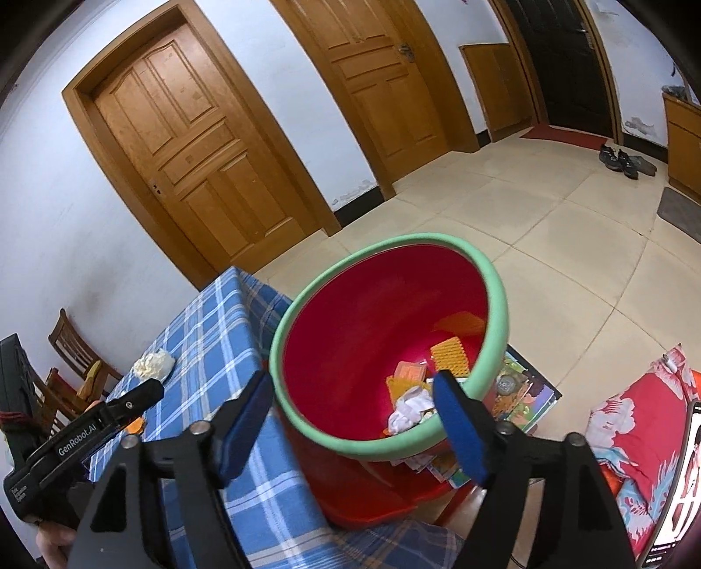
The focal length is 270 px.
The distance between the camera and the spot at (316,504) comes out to 14.3 centimetres.
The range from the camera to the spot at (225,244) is 166.8 centimetres.
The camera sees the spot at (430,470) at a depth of 35.2 centimetres.
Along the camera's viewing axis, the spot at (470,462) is 6.7 centimetres out.
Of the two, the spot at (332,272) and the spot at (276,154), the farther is the spot at (276,154).
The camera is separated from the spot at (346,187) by 156.4 centimetres.
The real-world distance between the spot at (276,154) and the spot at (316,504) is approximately 176.4 centimetres.
